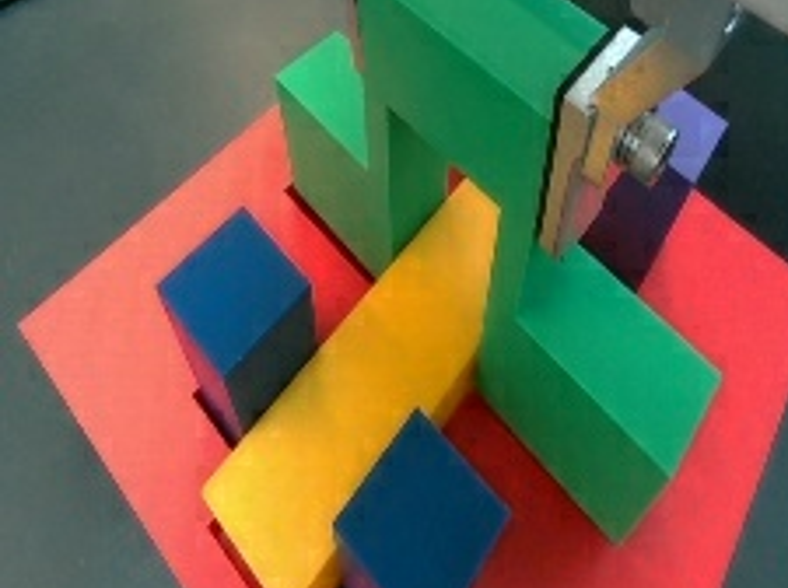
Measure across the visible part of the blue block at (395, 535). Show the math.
Physical span: about 3.0 cm
Edge pixels: (349, 507), (472, 581)
Apparent span = sqrt((472 - 349)^2 + (581 - 507)^2) = 144 px
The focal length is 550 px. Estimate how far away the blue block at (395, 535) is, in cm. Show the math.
Distance from the camera = focal length * physical span / apparent span = 550 * 3.0 / 144 = 11.5 cm
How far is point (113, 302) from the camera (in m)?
0.203
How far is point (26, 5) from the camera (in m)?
0.343
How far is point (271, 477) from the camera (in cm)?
15.4
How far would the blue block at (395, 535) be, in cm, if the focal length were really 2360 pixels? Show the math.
Distance from the camera = focal length * physical span / apparent span = 2360 * 3.0 / 144 = 49.2 cm
